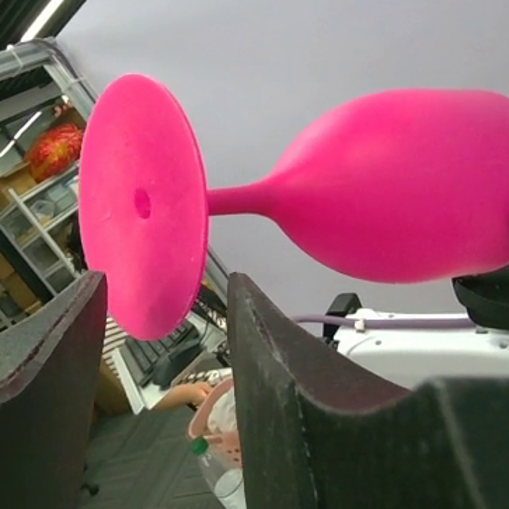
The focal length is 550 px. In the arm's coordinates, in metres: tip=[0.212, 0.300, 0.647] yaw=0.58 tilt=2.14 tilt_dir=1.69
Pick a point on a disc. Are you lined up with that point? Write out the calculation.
Disc: at (142, 178)
Where the gripper would land if it went straight down: (165, 285)
Gap right in the picture ≈ 0.009 m, after correcting for the viewing angle (in raw pixels, the point is left of the landing spot)
Gap up in the picture ≈ 0.016 m
Picture right, in the arm's axes = (cos(yaw), sin(yaw)) = (cos(0.58), sin(0.58)) = (0.836, 0.548)
Picture up, in the arm's axes = (-sin(yaw), cos(yaw)) = (-0.548, 0.836)
Move = gap right × picture right + gap up × picture up = 0.009 × (0.836, 0.548) + 0.016 × (-0.548, 0.836) = (-0.001, 0.018) m
Target = tip + move = (0.212, 0.300) + (-0.001, 0.018) = (0.211, 0.318) m
Distance to move = √((-0.001)² + 0.018²) = 0.018 m
Lined up (within 0.02 m)? 0.018 < 0.02, so yes
